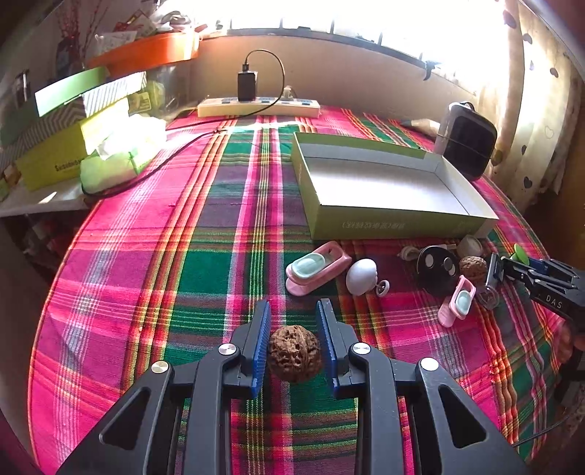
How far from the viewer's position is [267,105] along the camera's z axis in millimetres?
381

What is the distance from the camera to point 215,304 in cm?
13.9

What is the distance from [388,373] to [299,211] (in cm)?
16.2

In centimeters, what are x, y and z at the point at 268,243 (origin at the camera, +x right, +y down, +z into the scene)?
(-1.9, -0.4, 17.5)

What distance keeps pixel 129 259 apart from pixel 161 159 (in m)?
0.171

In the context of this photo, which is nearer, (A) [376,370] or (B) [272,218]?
(A) [376,370]

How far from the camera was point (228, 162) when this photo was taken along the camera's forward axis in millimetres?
253

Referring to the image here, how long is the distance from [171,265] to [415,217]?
200mm

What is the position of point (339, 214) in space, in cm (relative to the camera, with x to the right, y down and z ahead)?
(3.4, -2.5, 16.1)

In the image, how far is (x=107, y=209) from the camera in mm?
187

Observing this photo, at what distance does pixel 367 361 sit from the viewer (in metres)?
0.068

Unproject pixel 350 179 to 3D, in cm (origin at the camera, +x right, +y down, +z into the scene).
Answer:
(6.8, -8.1, 24.8)

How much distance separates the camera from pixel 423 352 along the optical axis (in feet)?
0.409

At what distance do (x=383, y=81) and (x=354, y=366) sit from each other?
0.706 meters

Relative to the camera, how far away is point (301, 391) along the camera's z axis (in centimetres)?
10.8

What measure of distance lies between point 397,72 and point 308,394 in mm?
743

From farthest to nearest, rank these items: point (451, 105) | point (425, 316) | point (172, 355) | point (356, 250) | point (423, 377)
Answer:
point (451, 105), point (356, 250), point (425, 316), point (172, 355), point (423, 377)

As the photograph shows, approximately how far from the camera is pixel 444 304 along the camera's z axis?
0.483ft

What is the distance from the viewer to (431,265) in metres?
0.154

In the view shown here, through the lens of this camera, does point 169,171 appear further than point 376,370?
Yes

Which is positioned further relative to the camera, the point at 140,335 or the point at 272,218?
the point at 272,218

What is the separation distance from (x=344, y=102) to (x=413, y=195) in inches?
18.21

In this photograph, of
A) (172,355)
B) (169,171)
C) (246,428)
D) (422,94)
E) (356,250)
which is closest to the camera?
(246,428)
